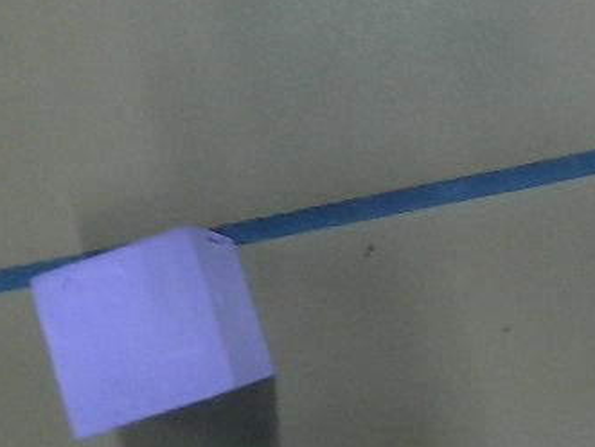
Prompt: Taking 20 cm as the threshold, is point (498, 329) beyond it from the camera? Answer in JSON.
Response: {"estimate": true}

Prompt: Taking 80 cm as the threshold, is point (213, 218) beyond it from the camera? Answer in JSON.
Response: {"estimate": false}

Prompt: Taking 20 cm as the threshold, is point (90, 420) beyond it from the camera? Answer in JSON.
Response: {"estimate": true}

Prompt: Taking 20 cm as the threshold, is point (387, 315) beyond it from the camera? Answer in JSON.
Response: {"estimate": true}

